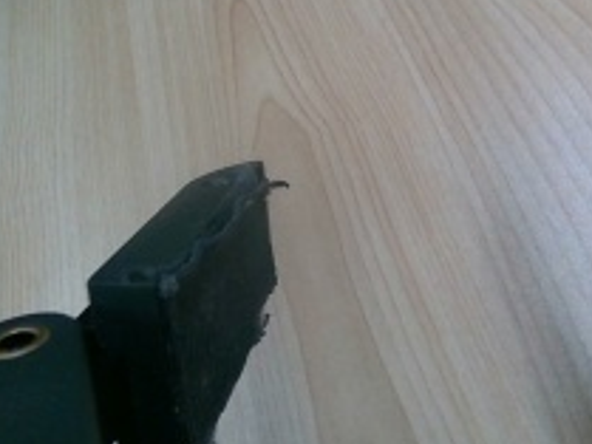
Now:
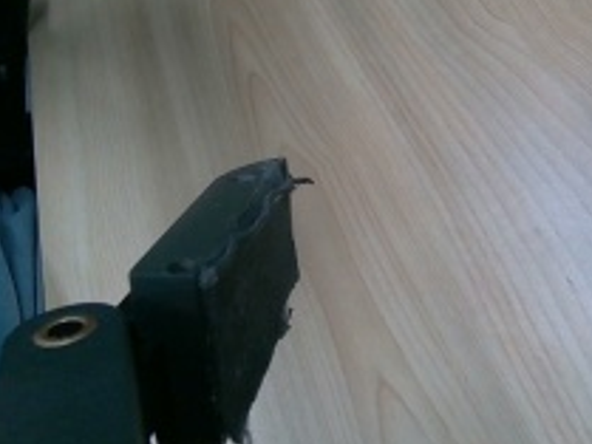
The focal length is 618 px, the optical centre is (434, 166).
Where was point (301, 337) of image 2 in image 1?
[264, 377]
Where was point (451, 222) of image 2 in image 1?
[492, 229]
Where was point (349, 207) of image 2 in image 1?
[349, 193]
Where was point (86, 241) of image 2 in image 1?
out of view
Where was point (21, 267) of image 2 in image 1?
out of view
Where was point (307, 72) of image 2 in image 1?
[309, 1]
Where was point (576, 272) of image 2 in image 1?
out of view
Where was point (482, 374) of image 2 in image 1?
out of view
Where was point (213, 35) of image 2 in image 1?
out of view
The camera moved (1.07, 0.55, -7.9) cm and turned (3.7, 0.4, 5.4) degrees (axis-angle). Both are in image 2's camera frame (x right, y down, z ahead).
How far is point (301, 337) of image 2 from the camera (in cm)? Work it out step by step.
Same point in image 1: (264, 377)
Lens distortion: small
With the camera's turn undone = (264, 377) rotated by (-3.7, -0.4, -5.4) degrees = (278, 439)
Shift in y = 439 - 337 = 102 px
Pixels from centre = 439 - 166 = 273 px
Depth = (focal length * move down - pixels from centre * move ahead) / shift = (618 * 0.55 - 273 * (-7.9)) / 102 = (339.9 - (-2156.7)) / 102 = 2496.6 / 102 = 24.5 cm
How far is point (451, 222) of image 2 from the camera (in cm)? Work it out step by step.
Same point in image 1: (492, 229)
Lens distortion: small
With the camera's turn undone = (492, 229) rotated by (-3.7, -0.4, -5.4) degrees = (496, 264)
Shift in x = 496 - 451 = 45 px
Pixels from centre = 496 - 434 = 62 px
Depth = (focal length * move right - pixels from centre * move ahead) / shift = (618 * 1.07 - 62 * (-7.9)) / 45 = (661.26 - (-489.8)) / 45 = 1151.06 / 45 = 25.6 cm
